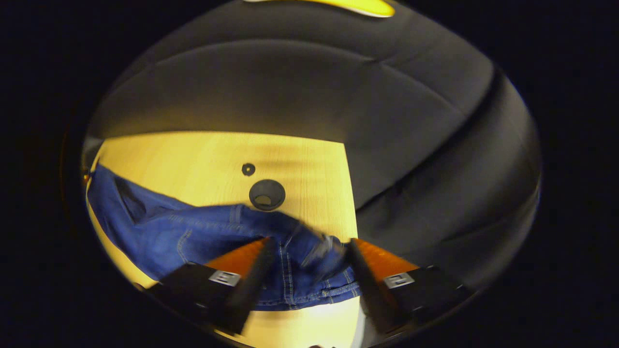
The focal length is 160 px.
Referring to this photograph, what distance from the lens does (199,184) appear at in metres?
0.257

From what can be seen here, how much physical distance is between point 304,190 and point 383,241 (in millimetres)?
458

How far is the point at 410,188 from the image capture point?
15.82 inches

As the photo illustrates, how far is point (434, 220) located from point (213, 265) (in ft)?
1.641

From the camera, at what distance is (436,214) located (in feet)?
1.044

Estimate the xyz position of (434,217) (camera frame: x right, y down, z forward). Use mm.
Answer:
(358, 130, 323)

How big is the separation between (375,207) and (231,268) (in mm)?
565

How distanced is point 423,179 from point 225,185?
49.2 cm

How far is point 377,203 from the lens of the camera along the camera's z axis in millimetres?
538

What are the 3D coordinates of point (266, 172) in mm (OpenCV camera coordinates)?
(-84, -12, 292)

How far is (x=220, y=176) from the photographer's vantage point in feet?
0.896

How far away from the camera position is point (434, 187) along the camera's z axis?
12.72 inches

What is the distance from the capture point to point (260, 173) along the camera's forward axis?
0.289 meters

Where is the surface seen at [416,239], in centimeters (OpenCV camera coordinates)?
(34.9, 23.1, 38.5)

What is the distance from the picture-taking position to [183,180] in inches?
9.89

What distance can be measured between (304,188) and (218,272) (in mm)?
233

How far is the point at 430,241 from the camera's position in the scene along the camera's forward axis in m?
0.331
